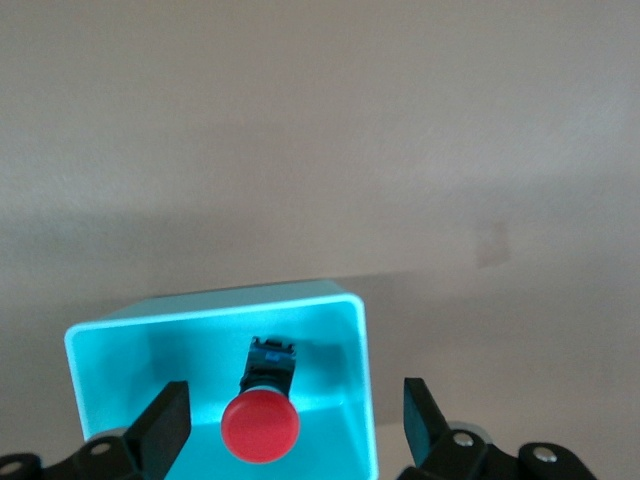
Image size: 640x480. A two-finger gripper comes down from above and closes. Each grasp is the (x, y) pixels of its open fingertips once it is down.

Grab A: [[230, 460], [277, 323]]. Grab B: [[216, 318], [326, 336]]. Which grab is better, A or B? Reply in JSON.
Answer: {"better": "A", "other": "misses"}

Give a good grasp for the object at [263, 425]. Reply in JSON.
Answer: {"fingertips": [[208, 392], [316, 402]]}

